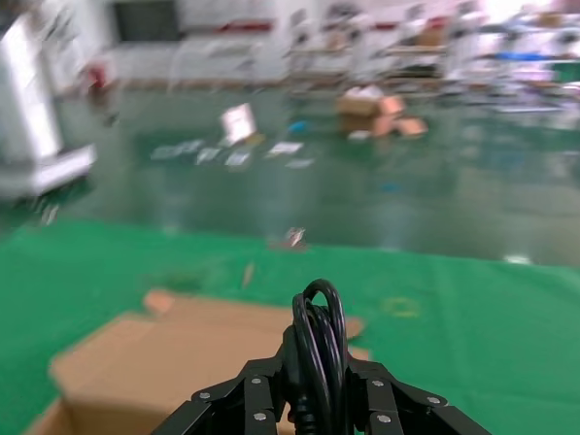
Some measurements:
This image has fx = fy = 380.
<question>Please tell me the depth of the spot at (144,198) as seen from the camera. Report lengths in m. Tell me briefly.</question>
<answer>2.91m or so.</answer>
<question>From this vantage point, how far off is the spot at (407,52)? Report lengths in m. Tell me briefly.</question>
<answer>Roughly 5.85m.</answer>
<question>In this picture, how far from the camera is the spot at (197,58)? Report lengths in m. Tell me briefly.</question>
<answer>I'd estimate 6.30m.</answer>
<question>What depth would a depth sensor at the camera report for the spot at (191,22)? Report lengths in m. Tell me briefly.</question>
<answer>The camera is 6.07m from the spot at (191,22).</answer>
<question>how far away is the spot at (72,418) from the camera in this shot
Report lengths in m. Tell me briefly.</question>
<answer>That's 0.36m.</answer>
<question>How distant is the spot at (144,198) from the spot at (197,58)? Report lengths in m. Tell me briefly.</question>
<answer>They're about 4.24m apart.</answer>
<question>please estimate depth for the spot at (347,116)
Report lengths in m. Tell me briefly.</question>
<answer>Approximately 4.19m.</answer>
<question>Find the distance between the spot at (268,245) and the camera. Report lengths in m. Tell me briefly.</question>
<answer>Around 0.70m.</answer>
